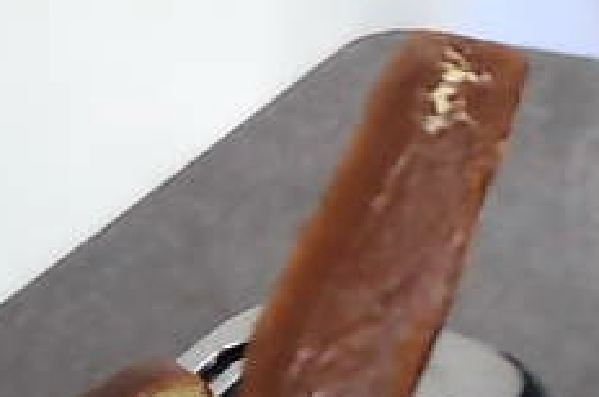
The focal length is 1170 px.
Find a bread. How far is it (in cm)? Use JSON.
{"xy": [373, 338], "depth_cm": 11.0}
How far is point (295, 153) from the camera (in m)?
0.967
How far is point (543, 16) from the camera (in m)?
1.455
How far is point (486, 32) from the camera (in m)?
1.348
